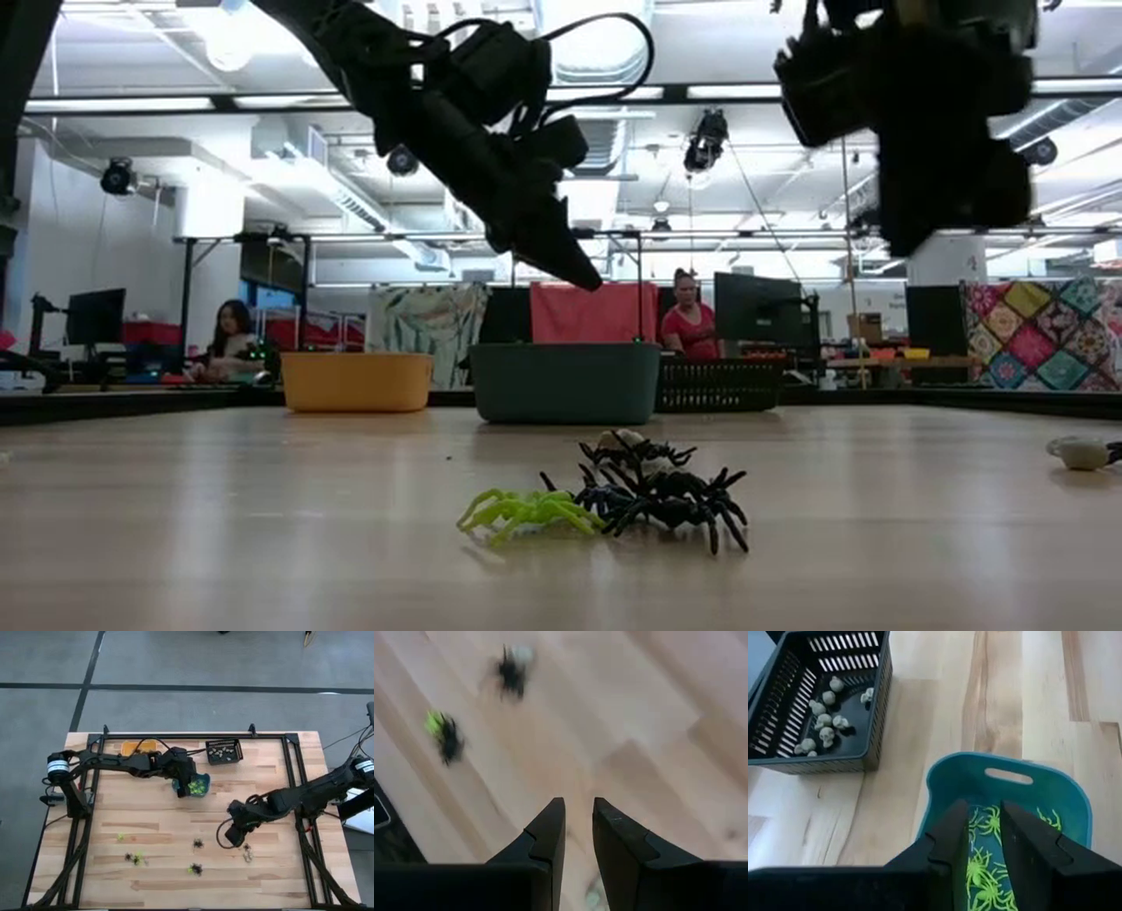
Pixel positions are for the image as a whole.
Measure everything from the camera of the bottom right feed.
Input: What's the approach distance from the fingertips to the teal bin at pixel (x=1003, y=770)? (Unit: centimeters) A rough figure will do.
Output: 7 centimeters
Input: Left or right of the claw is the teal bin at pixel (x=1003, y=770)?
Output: Right
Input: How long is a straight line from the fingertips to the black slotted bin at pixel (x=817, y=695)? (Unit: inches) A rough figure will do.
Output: 10 inches
